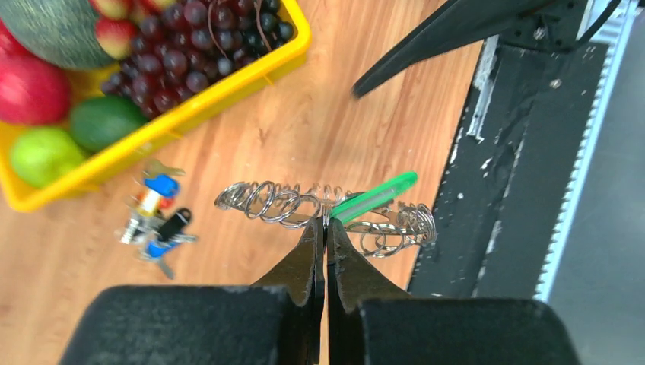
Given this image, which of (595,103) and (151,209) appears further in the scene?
(151,209)

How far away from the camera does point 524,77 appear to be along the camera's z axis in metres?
0.34

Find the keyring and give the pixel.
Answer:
(287, 207)

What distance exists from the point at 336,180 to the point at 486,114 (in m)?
0.17

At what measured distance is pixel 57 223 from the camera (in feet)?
1.35

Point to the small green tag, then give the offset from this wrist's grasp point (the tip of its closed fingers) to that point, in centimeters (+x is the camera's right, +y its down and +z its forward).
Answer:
(376, 196), offset (2.3, -1.2, 0.1)

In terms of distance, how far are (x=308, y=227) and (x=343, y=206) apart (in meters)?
0.03

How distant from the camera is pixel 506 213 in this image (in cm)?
33.2

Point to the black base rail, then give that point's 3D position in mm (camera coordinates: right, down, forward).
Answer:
(525,152), at (201, -34, 334)

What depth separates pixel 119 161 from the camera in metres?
0.37

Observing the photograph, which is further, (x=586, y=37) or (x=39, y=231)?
(x=39, y=231)

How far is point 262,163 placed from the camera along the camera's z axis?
377 millimetres

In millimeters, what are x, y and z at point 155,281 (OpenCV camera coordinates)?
(-205, 114, 387)

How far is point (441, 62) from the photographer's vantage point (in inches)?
14.00

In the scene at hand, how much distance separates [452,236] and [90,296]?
1.420 feet

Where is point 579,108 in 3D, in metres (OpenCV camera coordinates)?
(0.253, -0.078, 0.328)

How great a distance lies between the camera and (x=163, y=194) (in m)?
0.38

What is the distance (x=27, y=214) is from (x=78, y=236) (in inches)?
3.15

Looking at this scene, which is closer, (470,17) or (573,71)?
(470,17)

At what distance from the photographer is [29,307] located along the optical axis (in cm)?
40.8
